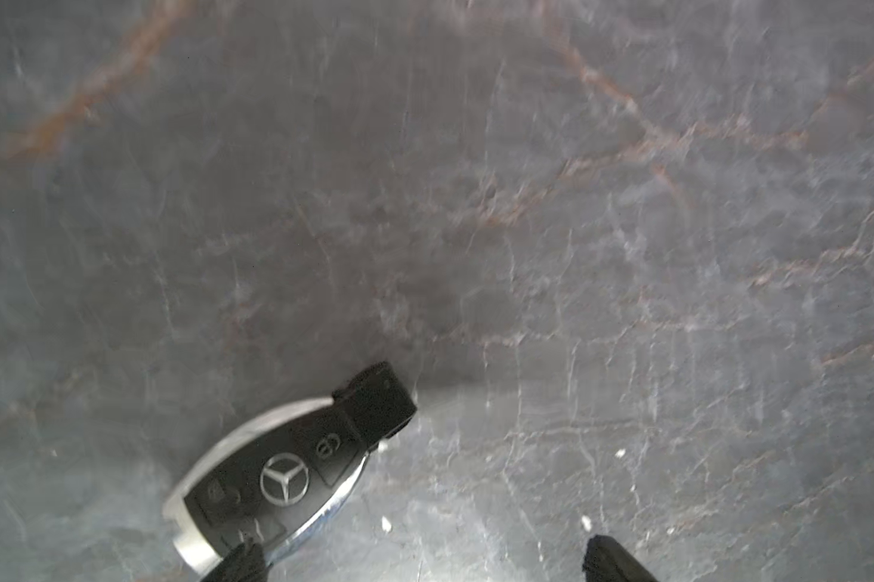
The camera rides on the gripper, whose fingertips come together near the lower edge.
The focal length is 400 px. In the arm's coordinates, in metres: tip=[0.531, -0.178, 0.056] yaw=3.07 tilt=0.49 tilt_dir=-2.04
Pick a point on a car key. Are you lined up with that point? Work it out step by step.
Car key: at (282, 476)
Going straight down, the gripper lands at: (406, 509)
Error right in the picture ≈ -0.035 m
Error up in the picture ≈ 0.016 m
Picture right, in the arm's axes = (cos(yaw), sin(yaw)) = (cos(3.07), sin(3.07)) = (-0.997, 0.072)
Picture up, in the arm's axes = (-sin(yaw), cos(yaw)) = (-0.072, -0.997)
Move = error right · picture right + error up · picture up = -0.035 · (-0.997, 0.072) + 0.016 · (-0.072, -0.997) = (0.034, -0.018) m
New position = tip + move = (0.531, -0.178) + (0.034, -0.018) = (0.565, -0.196) m
Length of the move = √(0.034² + (-0.018)²) = 0.038 m
Lined up (within 0.02 m)? 0.038 ≥ 0.02, so no
